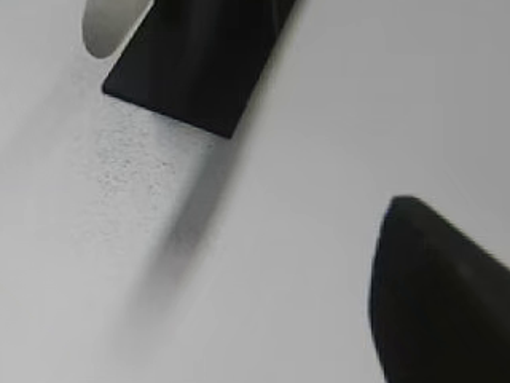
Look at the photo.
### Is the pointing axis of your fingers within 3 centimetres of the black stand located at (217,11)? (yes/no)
No.

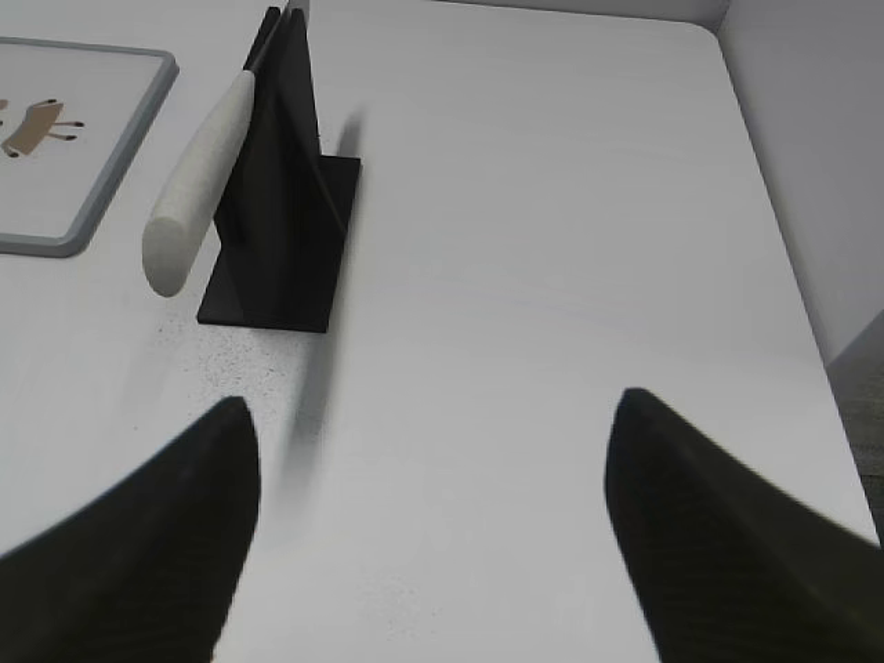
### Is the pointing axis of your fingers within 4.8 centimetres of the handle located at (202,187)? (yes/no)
No.

